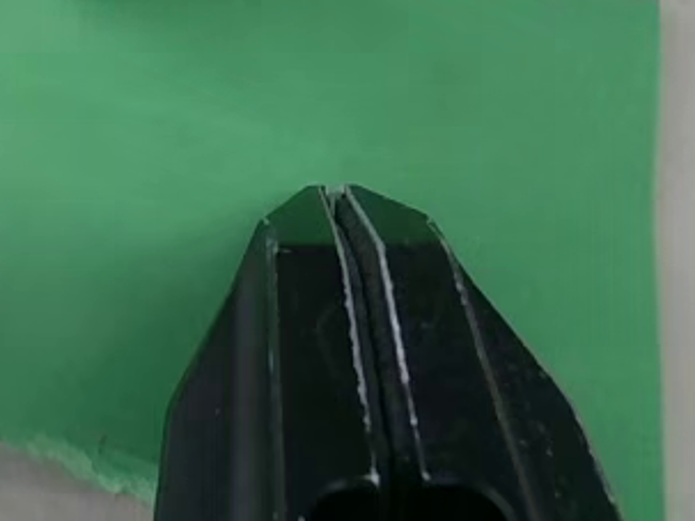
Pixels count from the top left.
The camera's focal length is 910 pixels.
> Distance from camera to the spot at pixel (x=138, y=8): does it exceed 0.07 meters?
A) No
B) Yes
B
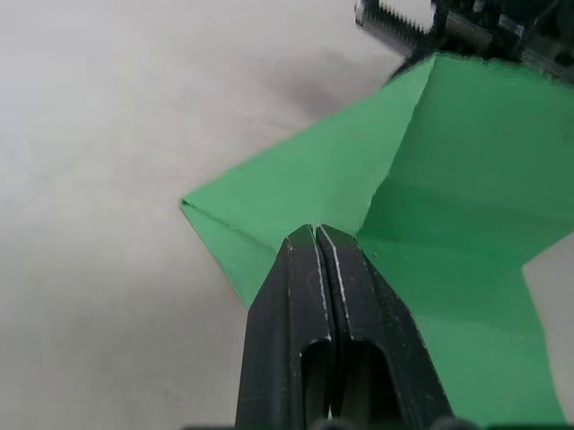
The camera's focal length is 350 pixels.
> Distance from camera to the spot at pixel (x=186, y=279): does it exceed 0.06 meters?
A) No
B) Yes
B
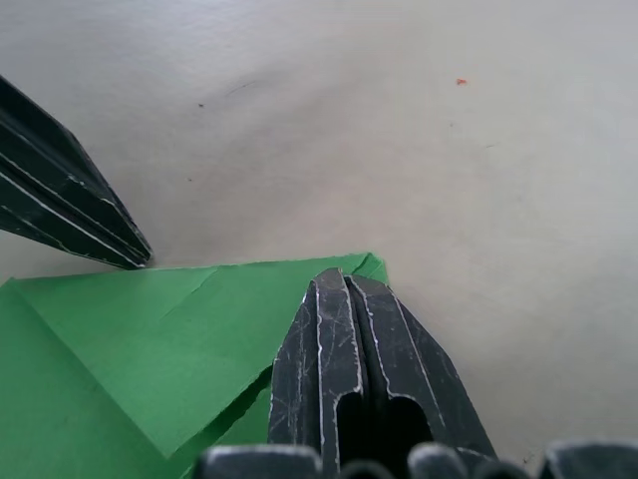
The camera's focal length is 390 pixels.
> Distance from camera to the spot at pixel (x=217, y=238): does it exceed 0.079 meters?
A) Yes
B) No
A
